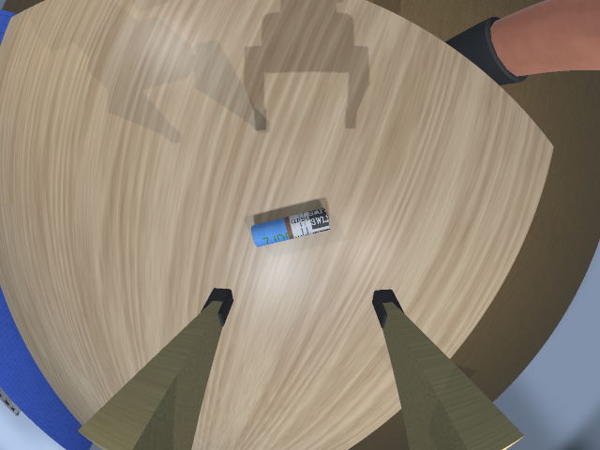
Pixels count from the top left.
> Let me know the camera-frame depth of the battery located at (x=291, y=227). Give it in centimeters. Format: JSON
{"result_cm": 21.0}
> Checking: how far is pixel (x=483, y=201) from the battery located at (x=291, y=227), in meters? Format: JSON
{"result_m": 0.234}
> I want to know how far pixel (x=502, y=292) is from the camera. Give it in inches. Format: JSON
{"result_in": 58.1}
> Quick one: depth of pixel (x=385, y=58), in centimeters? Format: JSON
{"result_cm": 18.1}
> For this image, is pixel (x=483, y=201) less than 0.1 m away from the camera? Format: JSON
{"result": false}
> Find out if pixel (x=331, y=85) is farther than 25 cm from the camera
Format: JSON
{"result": false}
